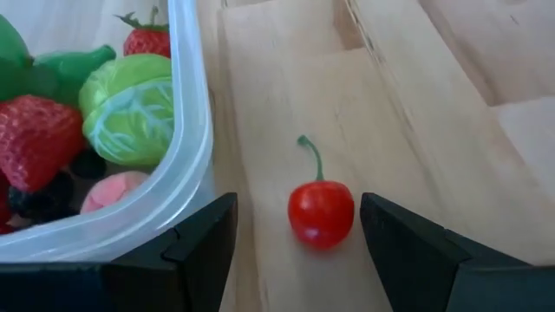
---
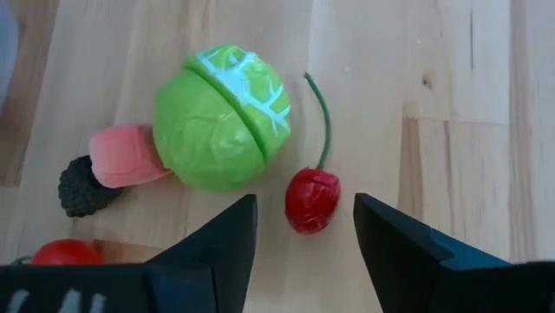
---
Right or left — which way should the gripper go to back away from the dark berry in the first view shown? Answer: right
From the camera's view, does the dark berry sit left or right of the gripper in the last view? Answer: left
